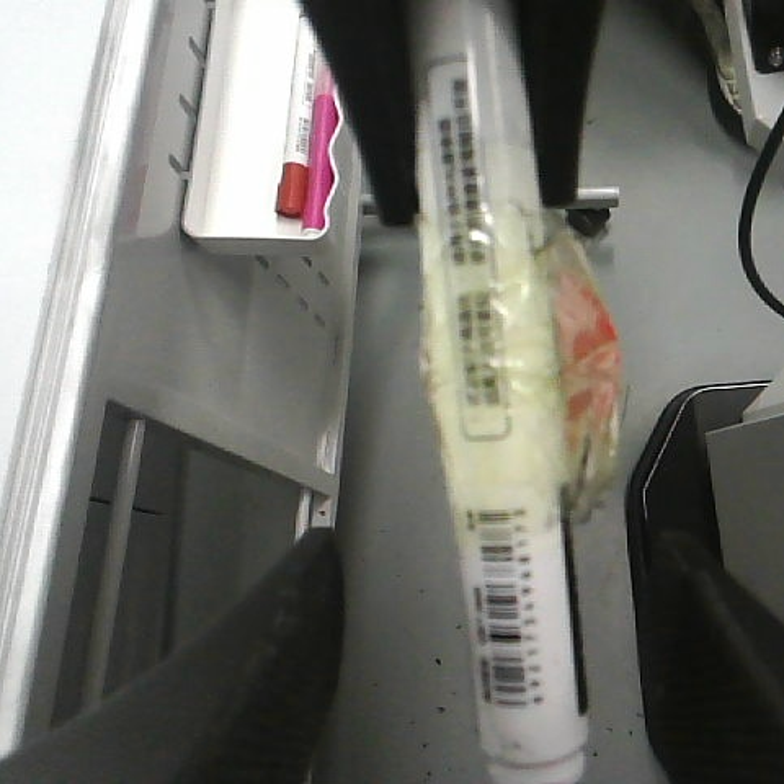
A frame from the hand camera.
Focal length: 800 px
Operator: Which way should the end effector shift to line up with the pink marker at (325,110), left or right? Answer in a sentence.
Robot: The pink marker at (325,110) is positioned to the gripper's left.
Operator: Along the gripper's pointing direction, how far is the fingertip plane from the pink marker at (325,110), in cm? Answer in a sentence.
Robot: The approach depth from the fingertips to the pink marker at (325,110) is about 42.3 centimeters.
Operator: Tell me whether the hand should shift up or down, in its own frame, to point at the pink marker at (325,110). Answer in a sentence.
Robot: In the gripper's frame, the vertical direction toward the pink marker at (325,110) is up.
